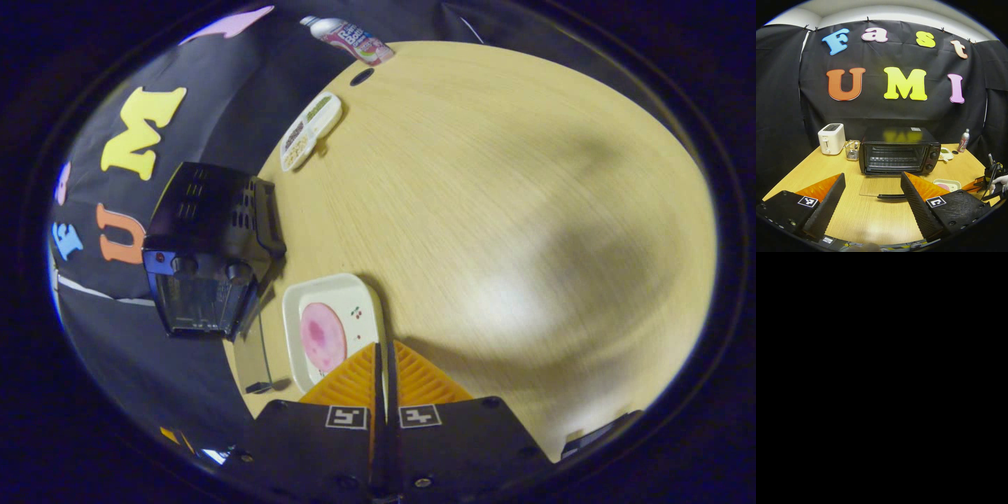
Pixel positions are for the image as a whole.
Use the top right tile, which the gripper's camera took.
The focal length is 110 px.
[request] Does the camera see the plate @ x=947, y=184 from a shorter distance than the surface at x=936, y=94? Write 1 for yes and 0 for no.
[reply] 1
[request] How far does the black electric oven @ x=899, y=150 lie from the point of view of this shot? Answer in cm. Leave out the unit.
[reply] 58.3
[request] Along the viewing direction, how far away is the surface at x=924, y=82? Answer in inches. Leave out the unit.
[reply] 29.0
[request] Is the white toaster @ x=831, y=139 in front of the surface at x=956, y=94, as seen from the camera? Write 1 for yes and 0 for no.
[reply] 1
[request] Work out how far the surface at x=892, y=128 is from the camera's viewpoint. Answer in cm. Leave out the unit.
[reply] 56.9
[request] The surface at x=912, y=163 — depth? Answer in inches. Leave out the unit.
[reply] 18.8
